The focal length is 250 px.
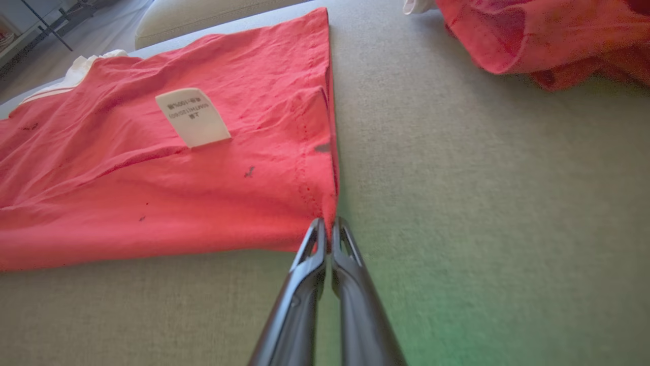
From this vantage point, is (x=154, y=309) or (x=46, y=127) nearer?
(x=154, y=309)

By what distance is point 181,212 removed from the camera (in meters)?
0.152

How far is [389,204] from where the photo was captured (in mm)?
135

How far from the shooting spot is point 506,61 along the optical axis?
0.136 meters

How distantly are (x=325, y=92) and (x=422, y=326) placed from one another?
146mm

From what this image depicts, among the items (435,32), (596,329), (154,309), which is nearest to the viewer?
(596,329)

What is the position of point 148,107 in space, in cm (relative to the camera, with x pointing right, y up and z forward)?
(-15.7, 6.6, 21.9)

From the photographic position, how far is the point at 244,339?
11.9 centimetres

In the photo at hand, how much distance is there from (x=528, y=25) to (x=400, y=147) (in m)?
0.082

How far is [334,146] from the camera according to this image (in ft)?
0.498

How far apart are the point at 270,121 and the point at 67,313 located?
17.2cm

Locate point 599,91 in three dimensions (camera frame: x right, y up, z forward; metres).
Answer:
(0.166, 0.055, 0.144)

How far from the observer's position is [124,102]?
0.230m

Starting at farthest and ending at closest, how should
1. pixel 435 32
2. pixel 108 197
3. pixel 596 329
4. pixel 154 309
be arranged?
pixel 435 32
pixel 108 197
pixel 154 309
pixel 596 329

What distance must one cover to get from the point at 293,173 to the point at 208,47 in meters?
0.189

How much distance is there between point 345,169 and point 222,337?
10.8cm

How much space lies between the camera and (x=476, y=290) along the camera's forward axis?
0.109 meters

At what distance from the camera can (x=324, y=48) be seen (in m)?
0.207

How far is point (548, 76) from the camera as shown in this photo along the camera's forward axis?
0.148 meters

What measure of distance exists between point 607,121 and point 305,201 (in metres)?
0.173

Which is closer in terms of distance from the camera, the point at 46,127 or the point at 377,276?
the point at 377,276

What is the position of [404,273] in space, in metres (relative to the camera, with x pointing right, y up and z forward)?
(0.037, -0.043, 0.118)

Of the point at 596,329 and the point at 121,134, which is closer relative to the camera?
the point at 596,329
